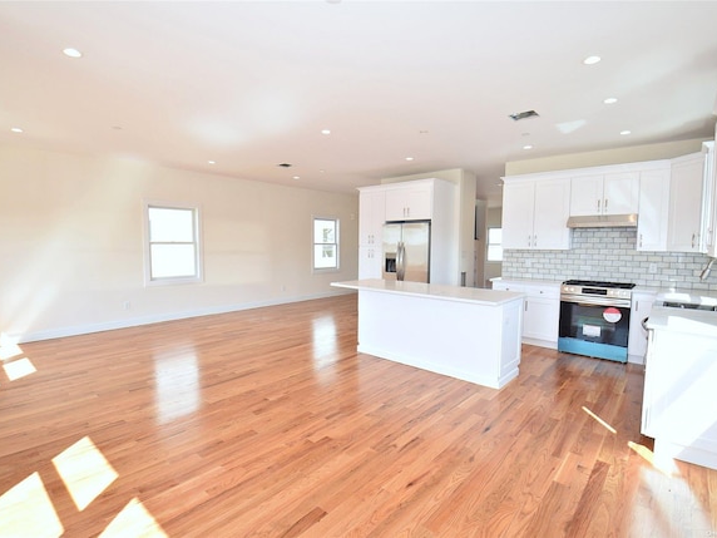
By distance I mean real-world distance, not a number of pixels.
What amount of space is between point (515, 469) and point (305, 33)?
2984 mm

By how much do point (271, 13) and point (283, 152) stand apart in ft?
10.6

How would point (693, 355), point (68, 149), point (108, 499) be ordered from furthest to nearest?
point (68, 149) → point (693, 355) → point (108, 499)

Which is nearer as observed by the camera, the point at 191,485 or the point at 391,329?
the point at 191,485

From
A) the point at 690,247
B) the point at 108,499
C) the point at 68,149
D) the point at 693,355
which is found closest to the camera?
the point at 108,499

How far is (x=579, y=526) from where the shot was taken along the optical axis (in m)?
1.90

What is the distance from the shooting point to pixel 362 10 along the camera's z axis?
81.6 inches

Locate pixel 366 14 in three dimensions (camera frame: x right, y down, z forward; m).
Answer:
(0.04, -1.42, 2.11)

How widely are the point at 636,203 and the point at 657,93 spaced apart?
5.64 feet

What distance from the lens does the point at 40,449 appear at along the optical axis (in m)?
2.53

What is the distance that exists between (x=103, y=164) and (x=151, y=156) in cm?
85

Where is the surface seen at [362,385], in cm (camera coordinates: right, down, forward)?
(4, 114, 369)

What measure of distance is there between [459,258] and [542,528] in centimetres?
493

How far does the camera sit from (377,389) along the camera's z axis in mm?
3601

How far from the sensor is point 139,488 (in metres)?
2.12

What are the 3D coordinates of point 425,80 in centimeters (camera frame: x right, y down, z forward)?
(52, -147, 297)

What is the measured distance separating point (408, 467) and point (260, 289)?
6.27 metres

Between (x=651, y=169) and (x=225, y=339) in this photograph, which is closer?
(x=651, y=169)

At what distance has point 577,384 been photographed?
378cm

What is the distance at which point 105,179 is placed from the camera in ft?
18.9

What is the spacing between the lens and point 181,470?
2.29 meters

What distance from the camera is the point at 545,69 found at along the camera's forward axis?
2792 mm

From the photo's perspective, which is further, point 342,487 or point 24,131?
point 24,131
